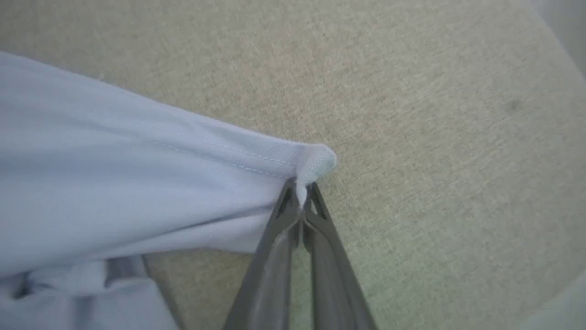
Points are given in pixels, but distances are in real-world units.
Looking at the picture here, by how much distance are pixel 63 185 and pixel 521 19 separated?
0.271m

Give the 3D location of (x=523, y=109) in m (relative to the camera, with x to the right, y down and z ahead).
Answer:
(0.129, -0.031, 0.121)

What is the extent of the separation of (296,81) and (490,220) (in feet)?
0.398

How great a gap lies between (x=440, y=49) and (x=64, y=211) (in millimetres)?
204

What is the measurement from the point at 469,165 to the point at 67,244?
0.630ft

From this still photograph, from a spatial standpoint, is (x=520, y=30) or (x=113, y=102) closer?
(x=113, y=102)

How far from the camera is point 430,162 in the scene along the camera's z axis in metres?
0.112

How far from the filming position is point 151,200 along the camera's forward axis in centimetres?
10.0

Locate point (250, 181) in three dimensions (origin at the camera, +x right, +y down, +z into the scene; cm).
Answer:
(-2.0, 0.8, 10.6)

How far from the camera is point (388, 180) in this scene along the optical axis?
11.0 cm

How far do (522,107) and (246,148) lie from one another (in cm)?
15.4

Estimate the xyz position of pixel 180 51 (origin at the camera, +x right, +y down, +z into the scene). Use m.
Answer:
(-0.056, -0.056, 0.111)

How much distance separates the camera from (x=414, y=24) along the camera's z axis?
0.125m

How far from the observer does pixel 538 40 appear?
0.130 meters

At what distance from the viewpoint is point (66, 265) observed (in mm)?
95

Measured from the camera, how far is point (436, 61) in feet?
0.401

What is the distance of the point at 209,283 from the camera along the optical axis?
103 mm

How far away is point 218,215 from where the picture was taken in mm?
102

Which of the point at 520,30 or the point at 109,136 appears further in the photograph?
the point at 520,30

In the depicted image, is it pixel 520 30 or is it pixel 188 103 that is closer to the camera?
pixel 188 103

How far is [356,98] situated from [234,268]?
4.01 inches
